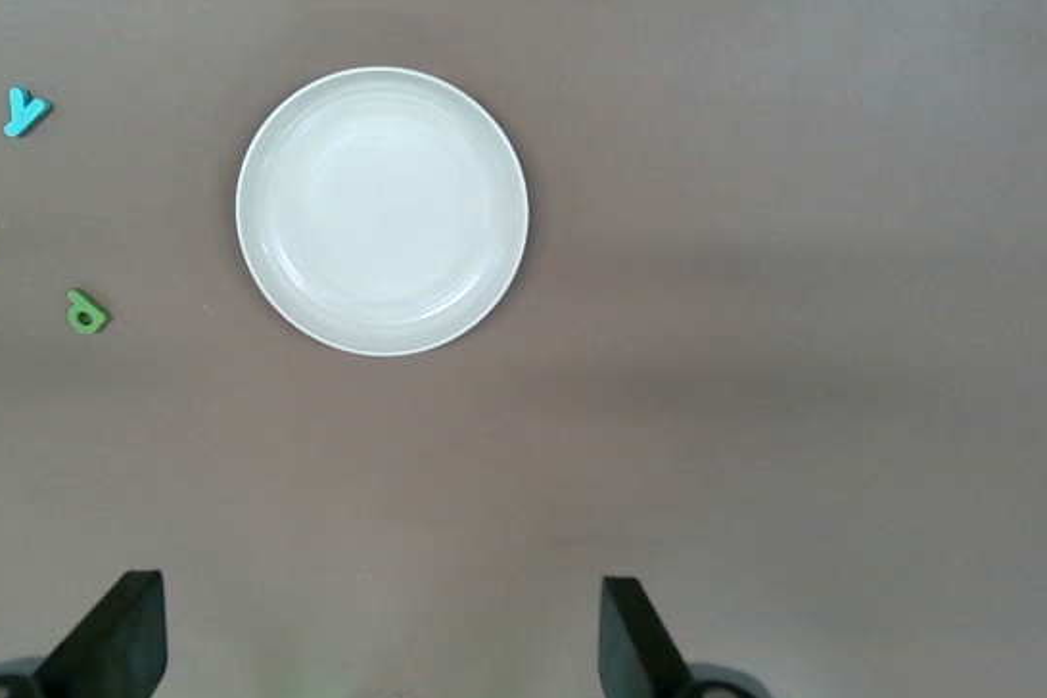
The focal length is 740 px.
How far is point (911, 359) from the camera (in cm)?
57.0
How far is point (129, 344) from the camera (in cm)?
55.8
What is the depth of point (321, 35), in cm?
49.1
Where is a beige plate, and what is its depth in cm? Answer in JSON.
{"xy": [382, 209], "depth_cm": 52.5}
